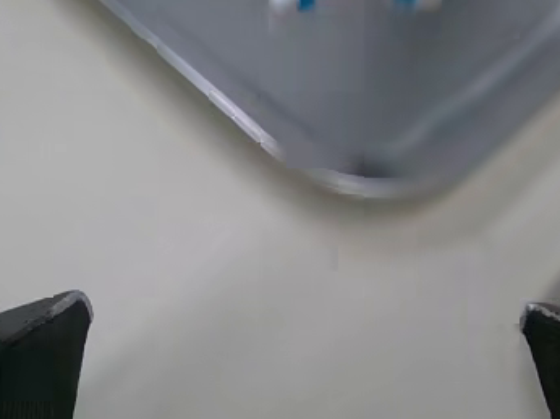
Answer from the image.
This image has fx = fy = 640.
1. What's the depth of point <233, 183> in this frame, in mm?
Somewhere near 208 mm.
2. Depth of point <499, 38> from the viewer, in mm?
Approximately 251 mm.
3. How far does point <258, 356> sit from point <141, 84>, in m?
roughly 0.107 m
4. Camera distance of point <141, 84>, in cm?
22.6 cm, roughly.
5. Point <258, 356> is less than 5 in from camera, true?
No
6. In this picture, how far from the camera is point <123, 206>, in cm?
20.2 cm.
